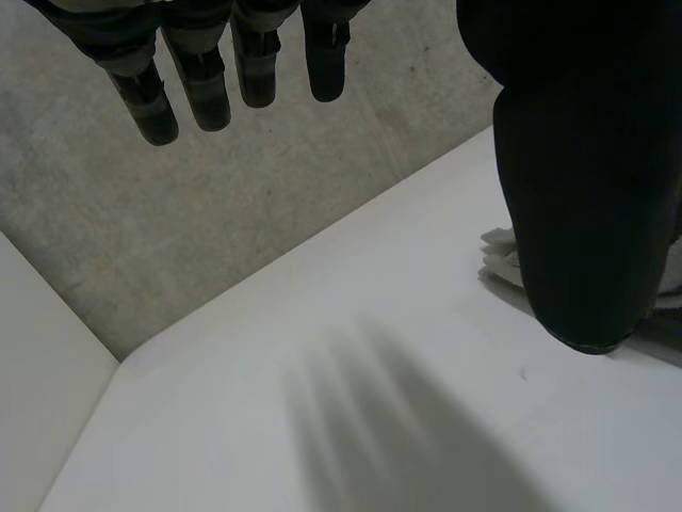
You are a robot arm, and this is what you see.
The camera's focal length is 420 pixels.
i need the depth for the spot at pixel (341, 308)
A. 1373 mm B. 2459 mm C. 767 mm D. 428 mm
D

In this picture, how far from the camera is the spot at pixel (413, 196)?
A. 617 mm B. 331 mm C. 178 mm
A

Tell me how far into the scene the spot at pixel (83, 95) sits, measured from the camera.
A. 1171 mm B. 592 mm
B

